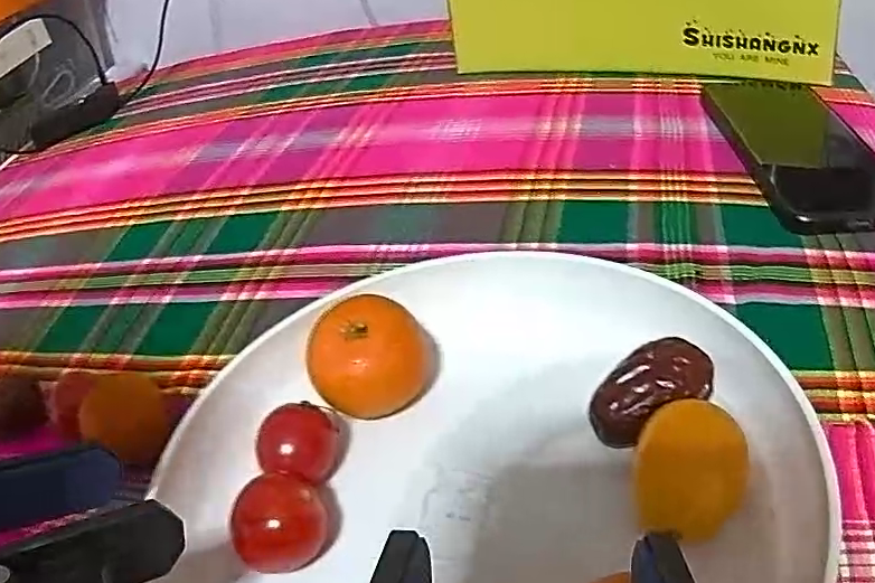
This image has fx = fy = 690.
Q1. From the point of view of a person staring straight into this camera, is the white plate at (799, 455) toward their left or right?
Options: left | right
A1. left

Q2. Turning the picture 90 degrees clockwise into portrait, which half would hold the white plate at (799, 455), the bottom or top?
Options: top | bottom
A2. bottom

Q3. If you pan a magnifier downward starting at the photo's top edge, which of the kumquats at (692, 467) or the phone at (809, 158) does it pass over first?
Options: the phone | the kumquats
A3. the phone

